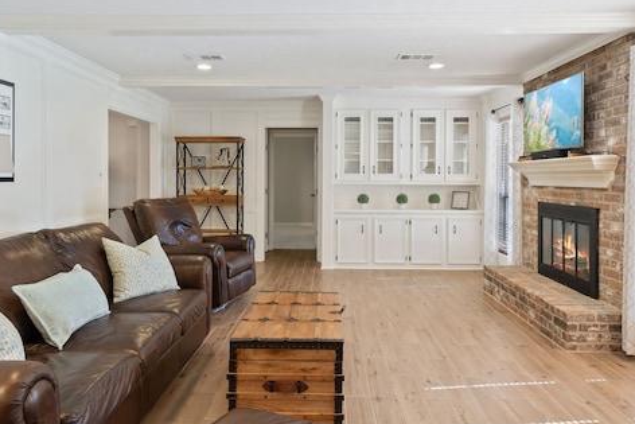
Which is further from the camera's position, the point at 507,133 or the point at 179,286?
the point at 507,133

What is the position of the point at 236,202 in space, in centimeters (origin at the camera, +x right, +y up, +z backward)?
(-119, 14, -647)

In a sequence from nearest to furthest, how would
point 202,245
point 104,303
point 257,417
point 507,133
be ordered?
point 257,417, point 104,303, point 202,245, point 507,133

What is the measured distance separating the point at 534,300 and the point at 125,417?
3.14 meters

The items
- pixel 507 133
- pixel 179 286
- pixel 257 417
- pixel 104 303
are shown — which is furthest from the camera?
pixel 507 133

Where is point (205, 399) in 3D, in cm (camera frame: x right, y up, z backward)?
(-63, -104, -252)

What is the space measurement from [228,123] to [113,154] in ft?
6.05

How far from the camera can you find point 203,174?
673 centimetres

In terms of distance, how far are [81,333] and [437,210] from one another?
16.0 feet

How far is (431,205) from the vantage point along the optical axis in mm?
6436

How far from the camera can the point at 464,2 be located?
112 inches

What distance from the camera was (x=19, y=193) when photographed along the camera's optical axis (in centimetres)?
344

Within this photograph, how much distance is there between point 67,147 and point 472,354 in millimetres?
3840

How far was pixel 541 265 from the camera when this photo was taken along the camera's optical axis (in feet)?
14.5

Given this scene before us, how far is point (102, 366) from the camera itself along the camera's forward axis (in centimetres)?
183

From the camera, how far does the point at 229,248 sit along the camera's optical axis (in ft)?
15.3

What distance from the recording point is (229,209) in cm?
673

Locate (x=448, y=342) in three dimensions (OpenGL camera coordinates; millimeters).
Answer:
(994, -986, -3432)

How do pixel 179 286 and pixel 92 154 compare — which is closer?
pixel 179 286

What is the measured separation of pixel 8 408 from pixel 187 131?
18.8 feet

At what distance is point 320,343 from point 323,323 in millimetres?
222

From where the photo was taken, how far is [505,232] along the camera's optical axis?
229 inches
